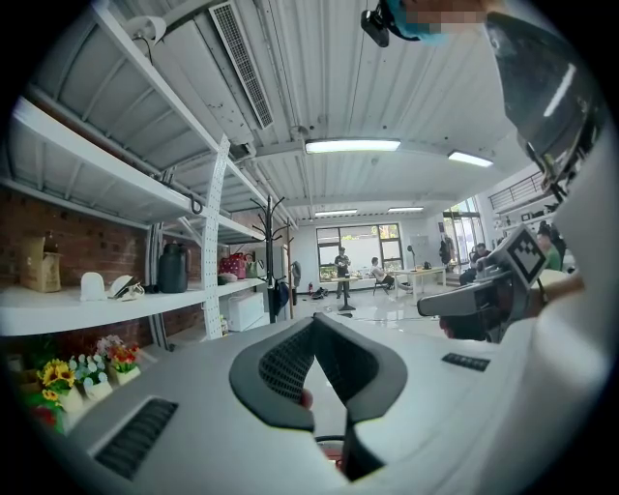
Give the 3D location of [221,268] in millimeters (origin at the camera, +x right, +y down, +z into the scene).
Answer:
(-787, 176, 1152)

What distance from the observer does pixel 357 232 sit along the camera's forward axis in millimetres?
5103

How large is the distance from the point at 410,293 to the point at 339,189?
3644 mm

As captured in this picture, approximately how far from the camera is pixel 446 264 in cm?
448.9

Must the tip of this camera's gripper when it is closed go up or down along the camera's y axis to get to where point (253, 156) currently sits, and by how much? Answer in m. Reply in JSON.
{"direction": "up", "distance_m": 1.245}

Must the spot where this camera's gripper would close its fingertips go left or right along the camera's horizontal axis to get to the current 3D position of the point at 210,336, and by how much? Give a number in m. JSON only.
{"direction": "left", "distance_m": 0.512}

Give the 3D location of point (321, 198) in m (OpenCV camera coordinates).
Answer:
(0.277, -1.297, 3.674)

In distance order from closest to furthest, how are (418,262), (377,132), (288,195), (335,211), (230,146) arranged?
(230,146) → (377,132) → (288,195) → (335,211) → (418,262)

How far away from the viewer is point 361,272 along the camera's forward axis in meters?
5.000

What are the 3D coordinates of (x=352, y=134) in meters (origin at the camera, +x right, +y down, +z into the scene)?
(0.589, -1.612, 1.717)

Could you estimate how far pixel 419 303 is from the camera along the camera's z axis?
169 millimetres

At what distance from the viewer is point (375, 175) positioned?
2.765 metres

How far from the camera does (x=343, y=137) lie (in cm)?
140.9

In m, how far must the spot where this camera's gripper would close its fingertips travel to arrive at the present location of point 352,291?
5.368

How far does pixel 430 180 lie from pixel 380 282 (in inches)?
126.01

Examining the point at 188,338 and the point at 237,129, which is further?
the point at 237,129

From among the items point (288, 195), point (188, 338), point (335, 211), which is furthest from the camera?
point (335, 211)

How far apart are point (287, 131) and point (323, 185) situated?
1.601m

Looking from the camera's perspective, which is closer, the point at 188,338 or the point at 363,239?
the point at 188,338

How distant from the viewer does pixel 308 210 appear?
457.8cm

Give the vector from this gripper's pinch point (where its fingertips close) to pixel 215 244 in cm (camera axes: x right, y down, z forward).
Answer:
(-53.4, -7.6, 60.7)

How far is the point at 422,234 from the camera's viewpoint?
16.054 ft

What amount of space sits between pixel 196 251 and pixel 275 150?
1639 millimetres

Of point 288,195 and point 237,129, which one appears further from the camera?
point 288,195

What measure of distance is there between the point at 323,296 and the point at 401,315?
2635 millimetres

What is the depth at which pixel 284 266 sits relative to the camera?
243.6 cm

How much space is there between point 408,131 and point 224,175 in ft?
8.018
